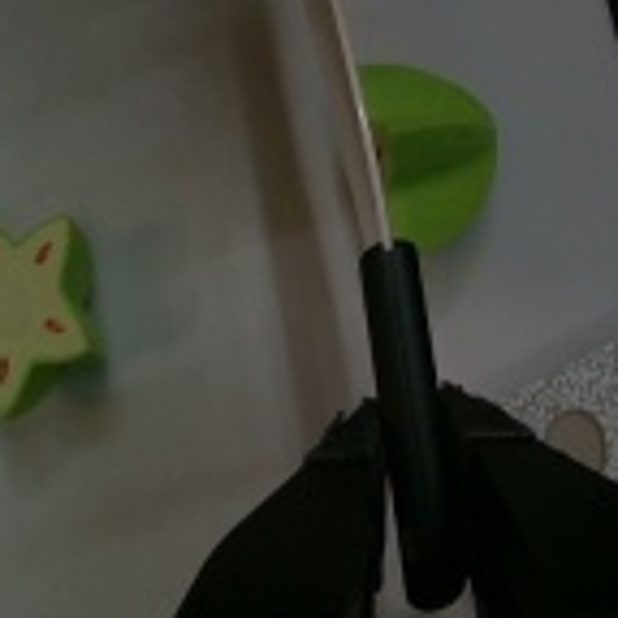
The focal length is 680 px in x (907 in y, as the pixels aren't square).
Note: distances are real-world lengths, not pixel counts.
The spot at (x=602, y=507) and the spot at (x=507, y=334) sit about 13.5 centimetres from each other.
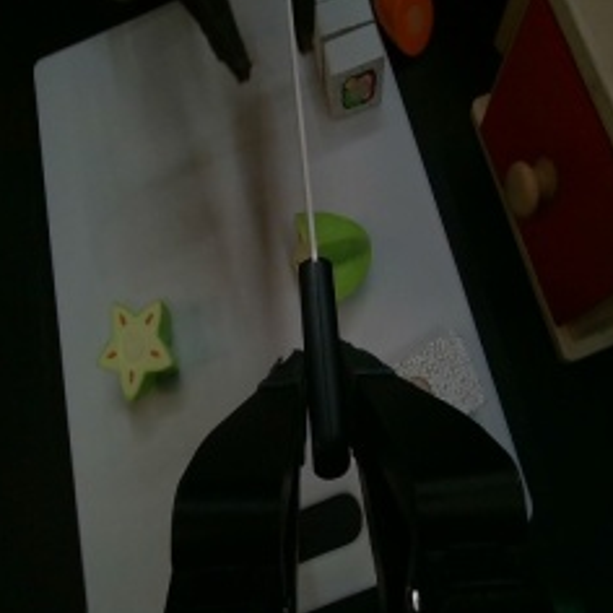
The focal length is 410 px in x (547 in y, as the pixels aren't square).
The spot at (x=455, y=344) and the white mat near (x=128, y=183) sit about 24.5 centimetres from each other.
